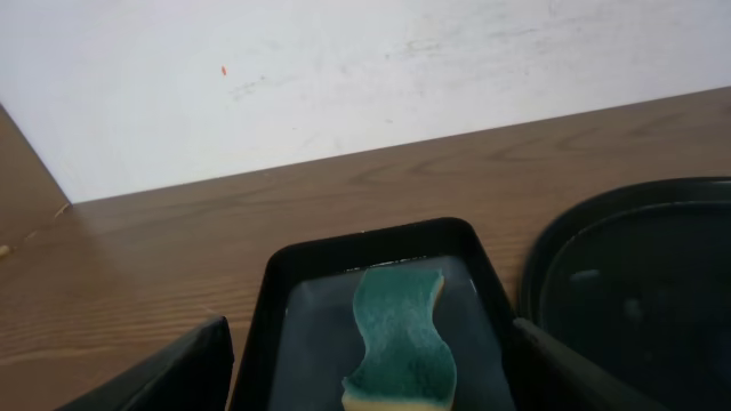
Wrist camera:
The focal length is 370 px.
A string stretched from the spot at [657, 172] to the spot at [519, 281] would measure twenty-four centimetres.
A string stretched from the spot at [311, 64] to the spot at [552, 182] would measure thirty-six centimetres.
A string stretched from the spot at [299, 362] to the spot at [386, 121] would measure thirty-nine centimetres.
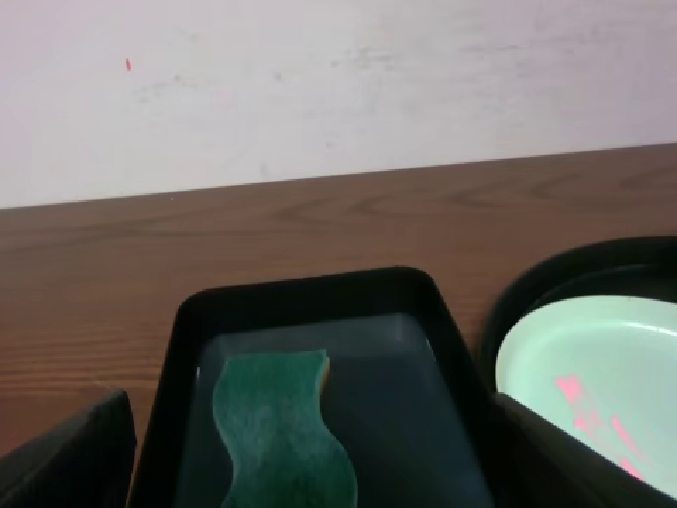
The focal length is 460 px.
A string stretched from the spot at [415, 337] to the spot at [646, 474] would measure fifteen centimetres.
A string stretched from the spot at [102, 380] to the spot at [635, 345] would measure thirty-seven centimetres.
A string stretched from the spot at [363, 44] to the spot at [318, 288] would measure thirty-one centimetres.
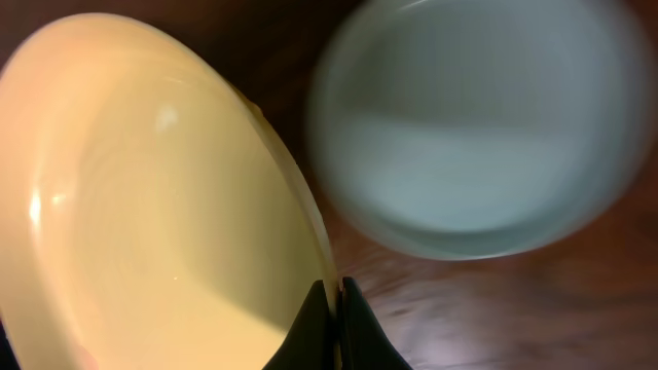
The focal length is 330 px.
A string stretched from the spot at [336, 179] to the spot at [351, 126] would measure four centimetres.
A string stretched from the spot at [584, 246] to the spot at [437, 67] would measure fifteen centimetres.
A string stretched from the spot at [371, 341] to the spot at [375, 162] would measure eighteen centimetres.
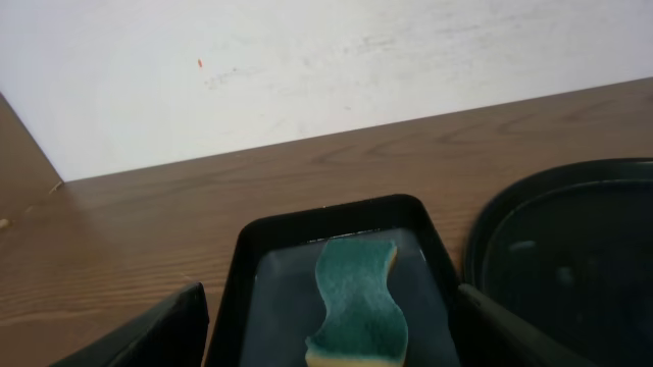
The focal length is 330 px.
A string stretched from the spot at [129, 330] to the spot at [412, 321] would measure twenty-four centimetres.
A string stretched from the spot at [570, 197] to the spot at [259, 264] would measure thirty-three centimetres.
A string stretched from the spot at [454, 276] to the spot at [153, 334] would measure twenty-four centimetres.
